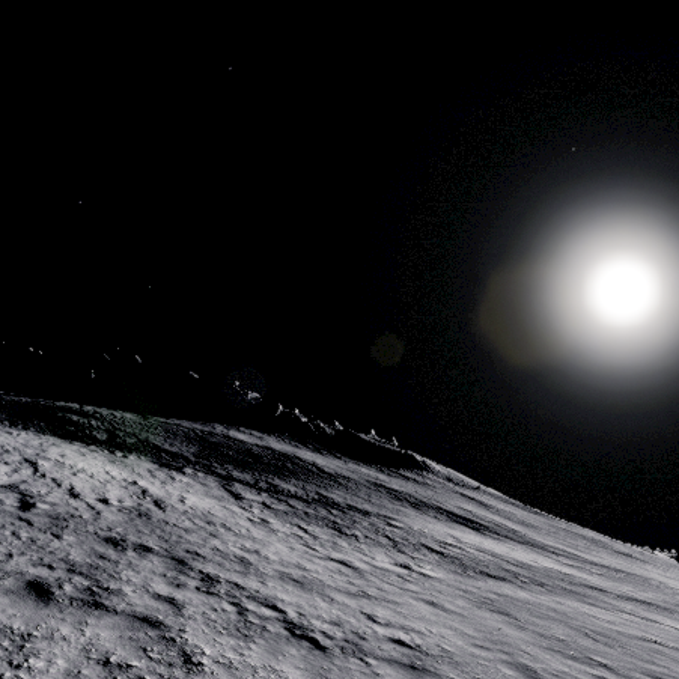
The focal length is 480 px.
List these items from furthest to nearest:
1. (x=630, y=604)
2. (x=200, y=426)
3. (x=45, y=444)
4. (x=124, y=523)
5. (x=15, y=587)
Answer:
(x=200, y=426) → (x=45, y=444) → (x=630, y=604) → (x=124, y=523) → (x=15, y=587)

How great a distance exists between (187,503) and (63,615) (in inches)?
537

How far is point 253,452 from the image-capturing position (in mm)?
42907

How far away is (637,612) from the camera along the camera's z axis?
63.7 feet

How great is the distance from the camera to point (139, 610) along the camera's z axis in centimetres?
700

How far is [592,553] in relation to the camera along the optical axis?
1826 inches

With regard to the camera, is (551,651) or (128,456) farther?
(128,456)

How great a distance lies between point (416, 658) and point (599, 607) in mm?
14613

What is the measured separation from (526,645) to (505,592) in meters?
6.93

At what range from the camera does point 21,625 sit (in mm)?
5632

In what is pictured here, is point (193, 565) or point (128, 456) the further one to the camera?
point (128, 456)

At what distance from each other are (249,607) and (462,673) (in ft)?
12.3

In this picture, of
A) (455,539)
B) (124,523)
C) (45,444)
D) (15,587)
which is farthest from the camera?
(455,539)

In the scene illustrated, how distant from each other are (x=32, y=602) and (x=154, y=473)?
1941 centimetres

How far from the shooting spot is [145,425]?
42.0 metres

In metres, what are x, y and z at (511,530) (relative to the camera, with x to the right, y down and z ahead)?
(15.80, 18.01, 43.99)

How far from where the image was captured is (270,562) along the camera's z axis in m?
12.6

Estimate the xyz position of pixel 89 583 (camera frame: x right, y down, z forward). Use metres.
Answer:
(-4.19, 4.13, 7.70)

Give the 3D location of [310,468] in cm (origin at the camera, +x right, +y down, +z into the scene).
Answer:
(-266, 1202, 4284)

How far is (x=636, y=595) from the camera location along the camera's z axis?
25209 millimetres

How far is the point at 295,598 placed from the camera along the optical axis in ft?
31.2

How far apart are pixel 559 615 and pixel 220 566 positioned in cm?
1065

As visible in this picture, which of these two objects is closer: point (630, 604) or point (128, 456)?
point (630, 604)
